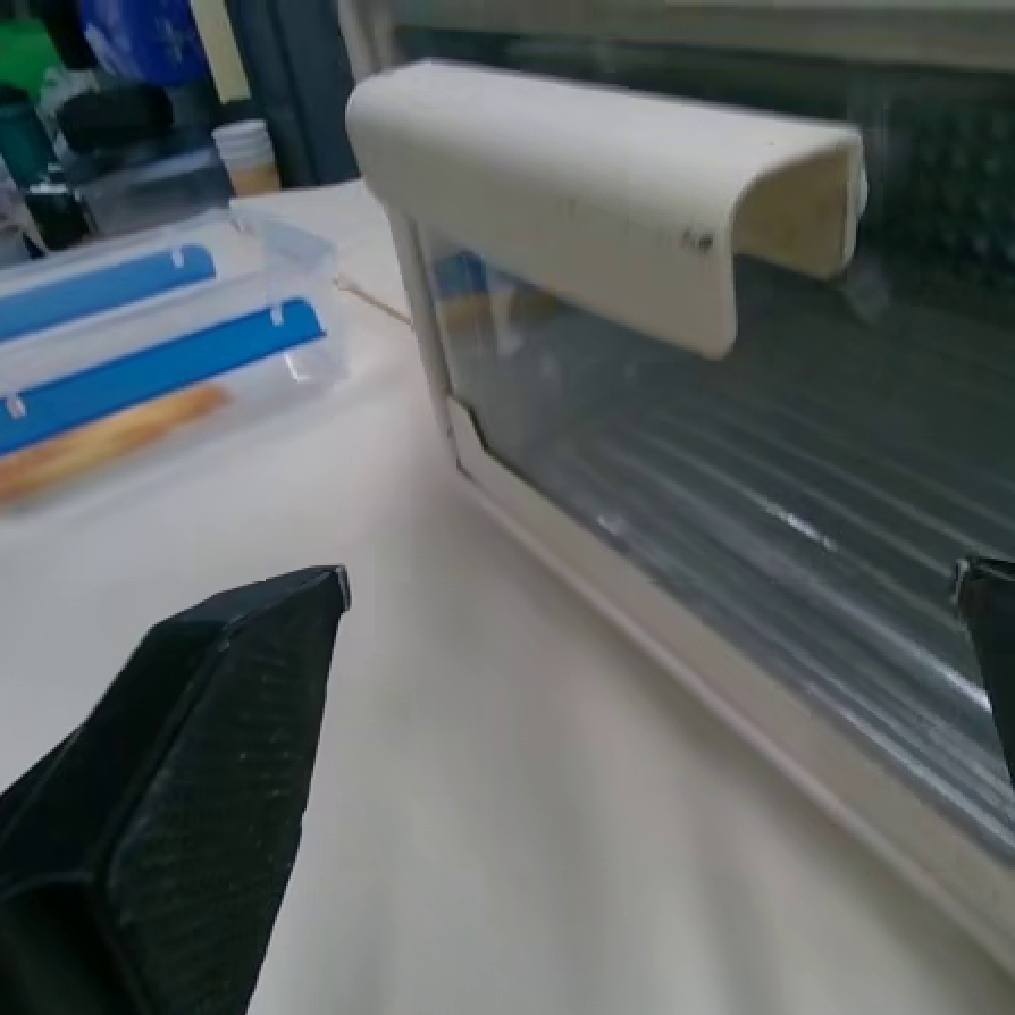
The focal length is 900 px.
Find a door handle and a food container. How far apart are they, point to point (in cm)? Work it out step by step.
Door handle: pixel (593, 196), depth ≈ 14.8 cm
Food container: pixel (98, 375), depth ≈ 37.1 cm
Difference in the image plane ≈ 21.2 cm
Depth difference = 37.1 − 14.8 = 22.3 cm
Straight-line distance = √(difference in the image plane² + depth difference²) = √(21.2² + 22.3²) = 30.8 cm
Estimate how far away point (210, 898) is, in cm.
6.7
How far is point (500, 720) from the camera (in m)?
0.256
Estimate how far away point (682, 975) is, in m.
0.192
